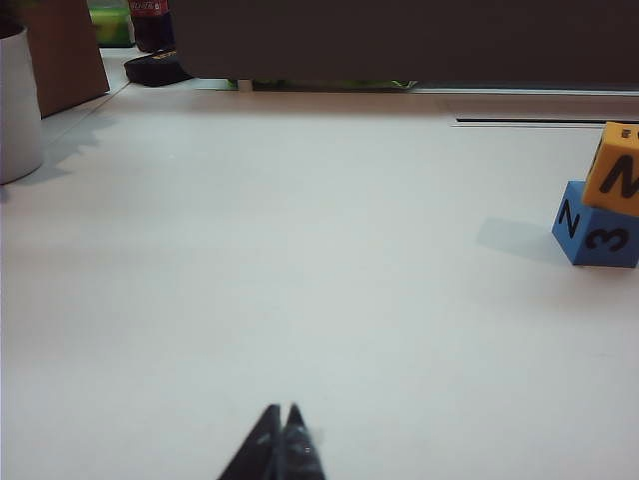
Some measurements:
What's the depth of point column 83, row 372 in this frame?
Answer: 27.2 cm
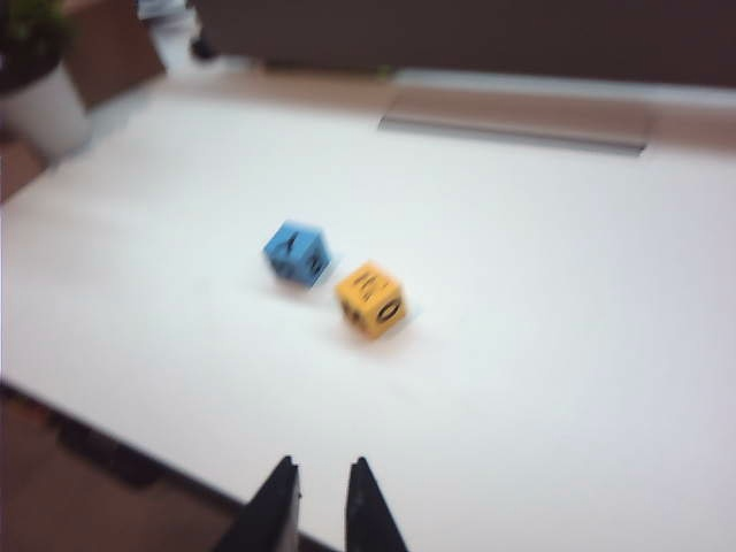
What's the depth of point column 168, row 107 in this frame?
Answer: 96.8 cm
